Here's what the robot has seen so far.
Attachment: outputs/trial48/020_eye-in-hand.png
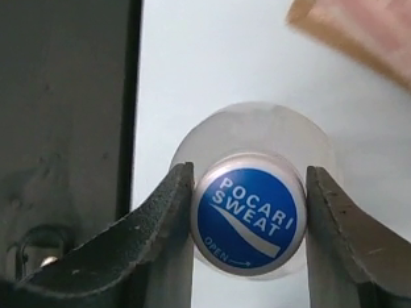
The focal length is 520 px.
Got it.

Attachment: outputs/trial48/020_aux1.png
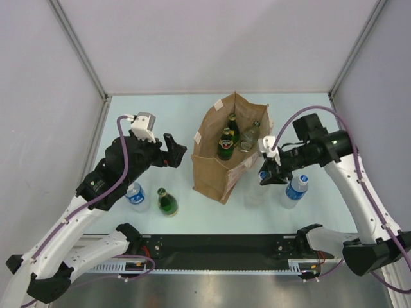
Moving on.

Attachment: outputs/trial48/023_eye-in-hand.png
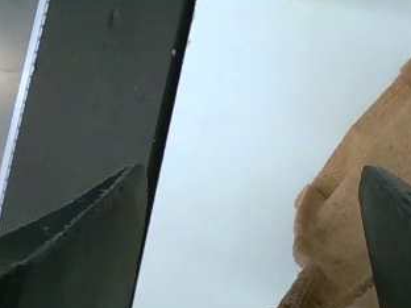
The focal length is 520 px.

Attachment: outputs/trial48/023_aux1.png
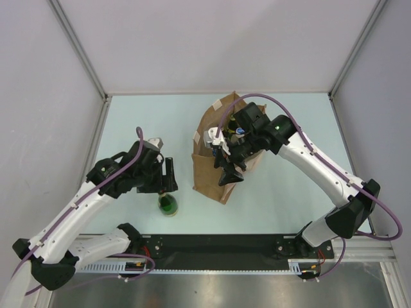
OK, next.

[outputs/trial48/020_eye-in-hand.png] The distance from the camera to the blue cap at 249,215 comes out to 127 mm.
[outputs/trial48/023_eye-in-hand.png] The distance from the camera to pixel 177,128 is 419 mm.
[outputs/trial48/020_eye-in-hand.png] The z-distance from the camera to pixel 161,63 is 397 mm.
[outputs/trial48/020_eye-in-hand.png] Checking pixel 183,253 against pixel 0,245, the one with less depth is pixel 183,253.
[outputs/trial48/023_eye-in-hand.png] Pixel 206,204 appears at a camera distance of 413 mm.
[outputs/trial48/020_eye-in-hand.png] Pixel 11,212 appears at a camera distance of 412 mm.
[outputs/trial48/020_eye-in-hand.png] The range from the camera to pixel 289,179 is 127 mm.
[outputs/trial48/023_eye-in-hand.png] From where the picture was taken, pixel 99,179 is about 432 mm away.
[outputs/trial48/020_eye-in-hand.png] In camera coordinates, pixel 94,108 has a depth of 402 mm.
